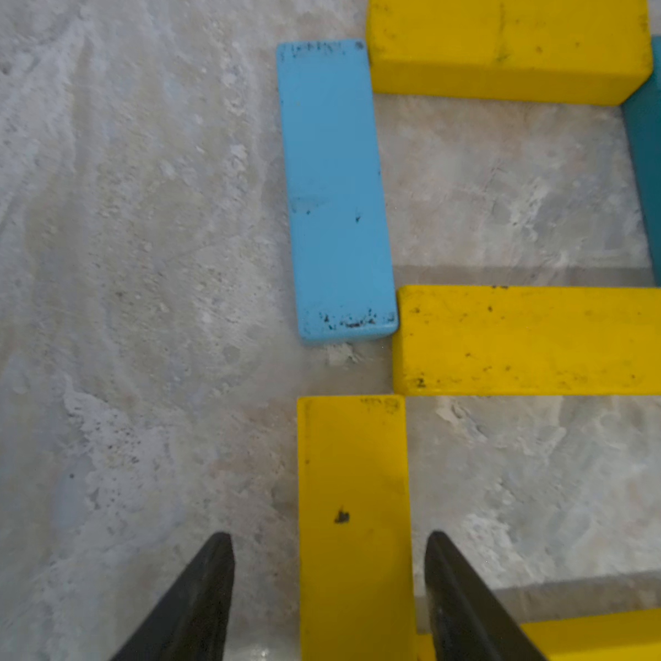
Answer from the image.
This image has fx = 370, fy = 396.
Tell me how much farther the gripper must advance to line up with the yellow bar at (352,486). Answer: 10 millimetres.
